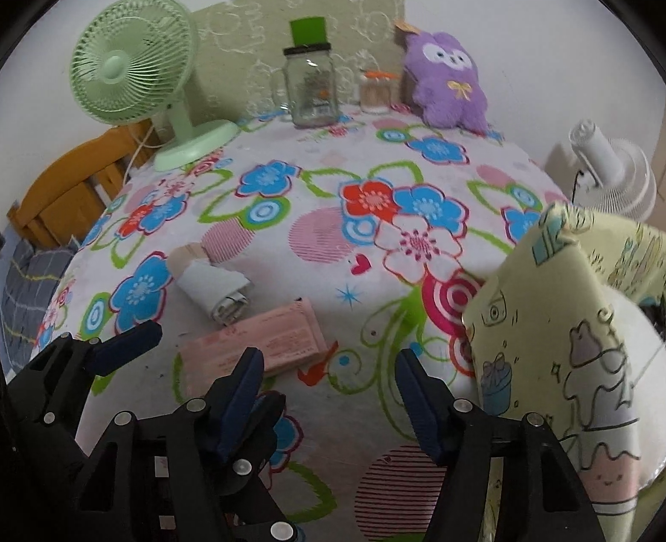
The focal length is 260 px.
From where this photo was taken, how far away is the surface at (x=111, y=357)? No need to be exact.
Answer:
Approx. 103 mm
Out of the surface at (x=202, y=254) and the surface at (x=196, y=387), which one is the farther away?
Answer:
The surface at (x=202, y=254)
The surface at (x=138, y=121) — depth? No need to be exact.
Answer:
Approx. 264 mm
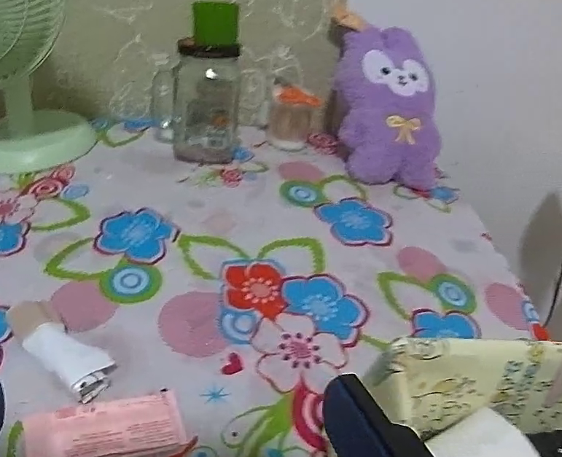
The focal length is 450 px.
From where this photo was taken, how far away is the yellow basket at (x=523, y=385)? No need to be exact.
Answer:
Approx. 210 mm
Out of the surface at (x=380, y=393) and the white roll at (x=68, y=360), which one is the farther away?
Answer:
The white roll at (x=68, y=360)
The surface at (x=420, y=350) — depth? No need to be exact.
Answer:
Approx. 189 mm
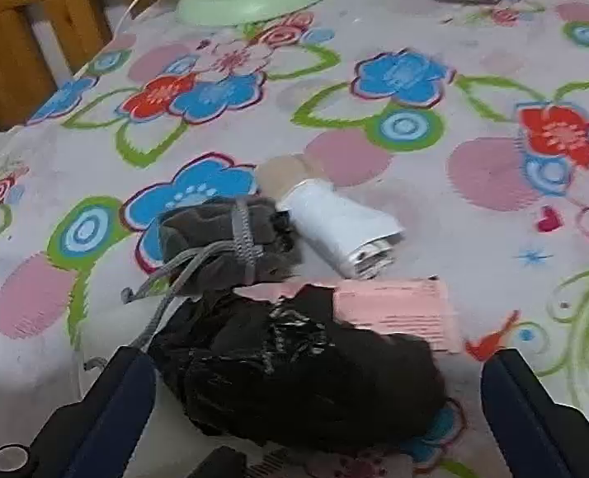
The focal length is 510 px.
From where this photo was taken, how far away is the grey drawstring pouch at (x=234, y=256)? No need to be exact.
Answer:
Approx. 215 mm
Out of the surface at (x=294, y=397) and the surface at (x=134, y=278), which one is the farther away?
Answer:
The surface at (x=134, y=278)
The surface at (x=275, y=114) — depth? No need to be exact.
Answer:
Approx. 340 mm
